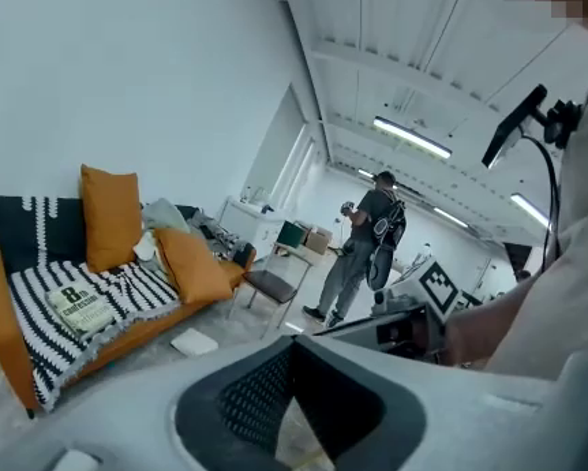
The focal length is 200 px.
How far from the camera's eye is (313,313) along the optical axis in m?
2.064

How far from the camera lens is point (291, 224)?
3.183 metres

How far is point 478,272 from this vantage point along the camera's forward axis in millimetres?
3940

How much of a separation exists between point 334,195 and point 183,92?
3932 millimetres

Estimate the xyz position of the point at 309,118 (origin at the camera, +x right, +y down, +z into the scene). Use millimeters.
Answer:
(257, -2095, 3378)

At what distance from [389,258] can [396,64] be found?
6.957ft

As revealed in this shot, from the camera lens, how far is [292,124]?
10.189ft

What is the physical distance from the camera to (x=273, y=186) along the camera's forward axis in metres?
3.371

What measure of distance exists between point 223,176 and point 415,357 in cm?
208.5

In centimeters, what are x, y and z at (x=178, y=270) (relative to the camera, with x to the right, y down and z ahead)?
(-60.6, 18.4, 99.3)

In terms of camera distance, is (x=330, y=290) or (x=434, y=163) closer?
(x=330, y=290)

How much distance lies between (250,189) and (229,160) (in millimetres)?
549

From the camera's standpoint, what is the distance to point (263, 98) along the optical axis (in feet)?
6.534

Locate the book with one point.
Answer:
(83, 310)

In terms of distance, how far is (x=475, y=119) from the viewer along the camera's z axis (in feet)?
5.963

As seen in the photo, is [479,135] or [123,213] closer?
[123,213]

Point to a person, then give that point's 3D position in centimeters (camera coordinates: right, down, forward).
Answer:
(362,247), at (62.8, 11.3, 183.7)

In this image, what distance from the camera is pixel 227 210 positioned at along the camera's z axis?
215.4cm

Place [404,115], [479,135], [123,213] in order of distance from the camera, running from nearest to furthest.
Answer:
[123,213]
[479,135]
[404,115]
